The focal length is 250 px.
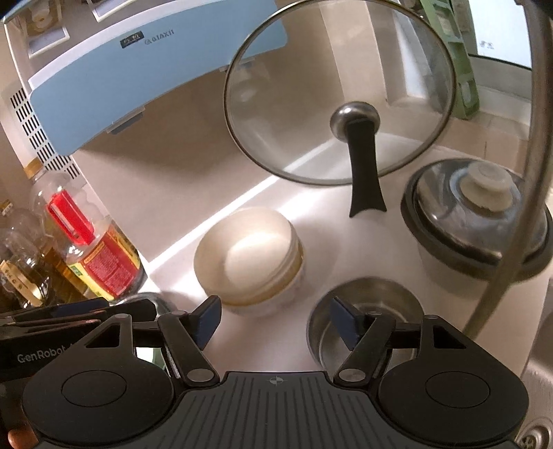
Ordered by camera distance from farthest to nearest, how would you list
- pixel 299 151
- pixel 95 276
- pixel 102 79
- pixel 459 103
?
pixel 299 151 > pixel 95 276 > pixel 459 103 > pixel 102 79

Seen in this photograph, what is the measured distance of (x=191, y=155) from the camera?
34.3 centimetres

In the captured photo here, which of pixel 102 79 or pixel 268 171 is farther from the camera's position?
pixel 268 171

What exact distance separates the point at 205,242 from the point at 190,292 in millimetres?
114

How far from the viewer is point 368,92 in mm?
411

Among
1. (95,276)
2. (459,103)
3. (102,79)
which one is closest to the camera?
(102,79)

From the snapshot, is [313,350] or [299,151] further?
[299,151]

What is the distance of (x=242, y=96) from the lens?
1.121ft

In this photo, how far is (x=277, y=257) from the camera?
30.3cm

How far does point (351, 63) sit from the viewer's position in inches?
15.46

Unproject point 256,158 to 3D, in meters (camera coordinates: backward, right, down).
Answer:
(-0.396, -0.022, -0.124)

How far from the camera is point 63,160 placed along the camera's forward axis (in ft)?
1.178

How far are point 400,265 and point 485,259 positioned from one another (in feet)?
0.439

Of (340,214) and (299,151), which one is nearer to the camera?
(340,214)

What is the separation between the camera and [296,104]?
1.344 feet

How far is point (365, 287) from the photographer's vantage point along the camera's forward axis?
24.5cm

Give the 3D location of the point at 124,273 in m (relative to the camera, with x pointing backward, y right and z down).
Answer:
(-0.393, -0.254, 0.063)

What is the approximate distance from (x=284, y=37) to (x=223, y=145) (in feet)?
0.604

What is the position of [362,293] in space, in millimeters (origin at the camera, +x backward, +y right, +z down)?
(-248, 94, 58)

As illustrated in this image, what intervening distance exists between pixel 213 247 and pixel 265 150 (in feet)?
0.627

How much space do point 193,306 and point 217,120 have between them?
274mm

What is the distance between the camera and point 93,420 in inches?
1.29

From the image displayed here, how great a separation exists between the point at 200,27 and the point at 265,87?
6.74 inches
